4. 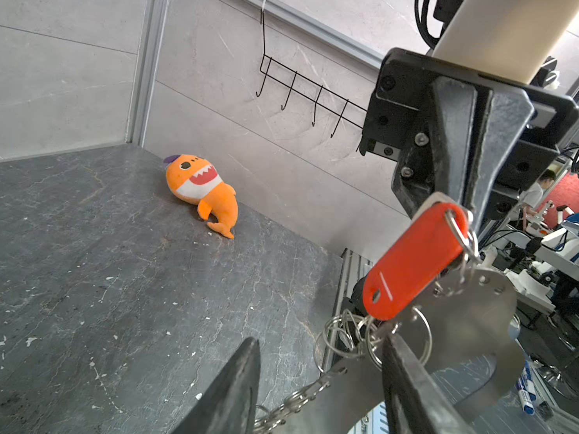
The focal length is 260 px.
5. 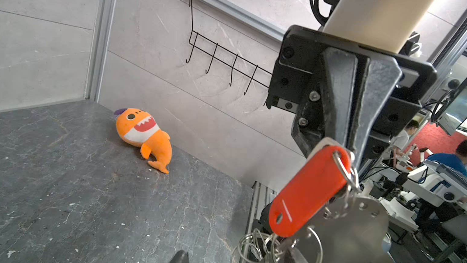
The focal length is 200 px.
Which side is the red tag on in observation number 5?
right

